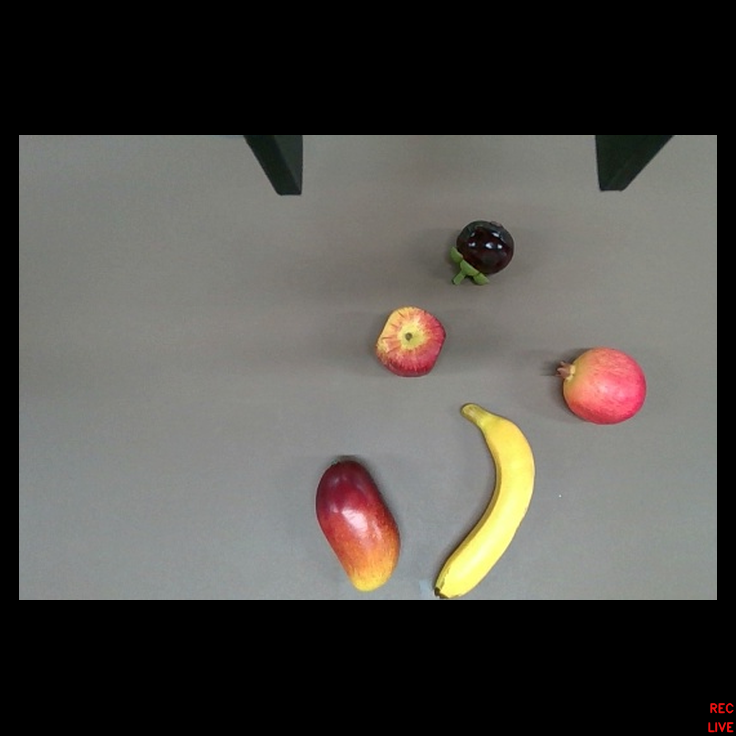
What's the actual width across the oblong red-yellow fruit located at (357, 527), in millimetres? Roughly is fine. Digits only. 61
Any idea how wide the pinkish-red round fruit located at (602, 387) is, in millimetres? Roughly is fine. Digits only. 78
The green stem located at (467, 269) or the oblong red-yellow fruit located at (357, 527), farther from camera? green stem
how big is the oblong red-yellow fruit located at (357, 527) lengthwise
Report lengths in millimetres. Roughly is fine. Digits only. 116
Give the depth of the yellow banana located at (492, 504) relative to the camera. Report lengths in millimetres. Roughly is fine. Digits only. 488
